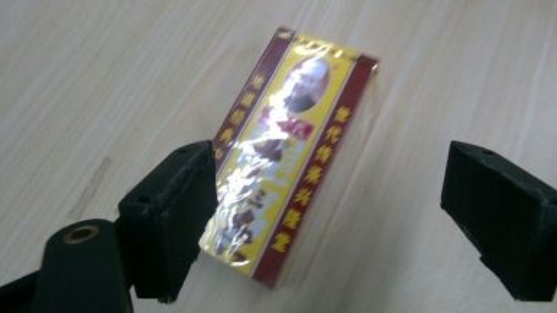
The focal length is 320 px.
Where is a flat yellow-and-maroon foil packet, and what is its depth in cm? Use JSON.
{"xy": [288, 154], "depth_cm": 15.0}
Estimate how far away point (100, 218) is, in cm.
18.1
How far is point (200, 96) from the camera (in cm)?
19.7
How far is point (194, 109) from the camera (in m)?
0.195
